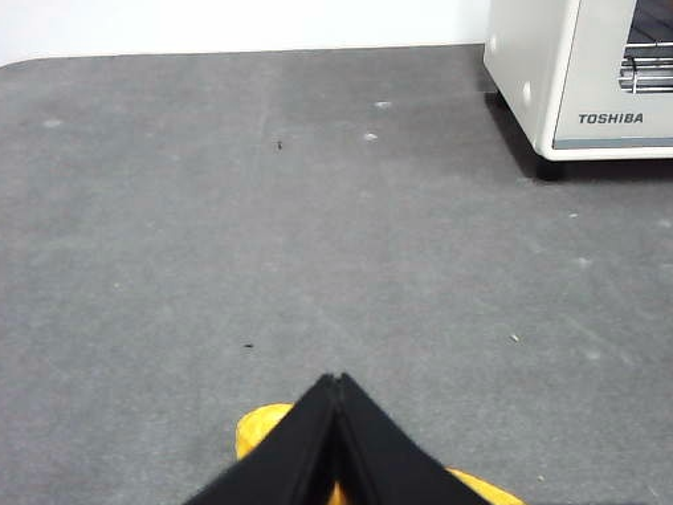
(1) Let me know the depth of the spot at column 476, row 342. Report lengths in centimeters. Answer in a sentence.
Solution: The camera sees the spot at column 476, row 342 at a depth of 29.2 centimeters.
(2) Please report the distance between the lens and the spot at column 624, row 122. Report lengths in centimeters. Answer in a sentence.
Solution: From the viewpoint of this photo, the spot at column 624, row 122 is 39.0 centimeters away.
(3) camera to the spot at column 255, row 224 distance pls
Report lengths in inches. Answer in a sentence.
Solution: The spot at column 255, row 224 lies at roughly 15.3 inches from the camera.
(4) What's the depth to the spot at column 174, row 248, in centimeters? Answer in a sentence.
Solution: The spot at column 174, row 248 appears at a camera distance of 36.8 centimeters.
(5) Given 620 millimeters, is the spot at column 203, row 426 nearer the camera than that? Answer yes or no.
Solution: Yes
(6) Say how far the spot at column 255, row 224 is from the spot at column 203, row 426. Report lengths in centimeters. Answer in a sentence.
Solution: Taking depth into account, the spot at column 255, row 224 and the spot at column 203, row 426 are 16.3 centimeters apart.
